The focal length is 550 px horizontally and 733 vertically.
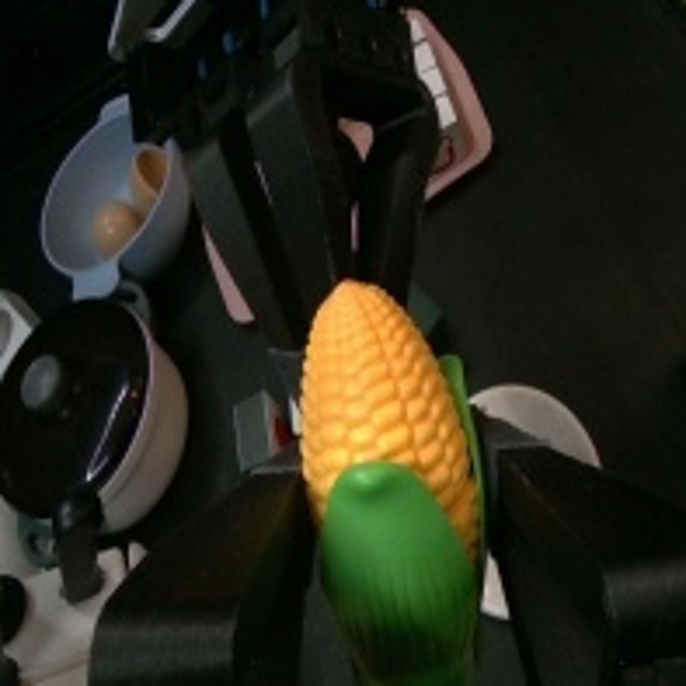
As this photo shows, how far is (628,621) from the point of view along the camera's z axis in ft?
0.223

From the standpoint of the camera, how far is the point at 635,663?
68 millimetres

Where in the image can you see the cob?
(388, 423)

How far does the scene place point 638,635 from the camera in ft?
0.223

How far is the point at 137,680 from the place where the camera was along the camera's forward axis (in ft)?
0.233
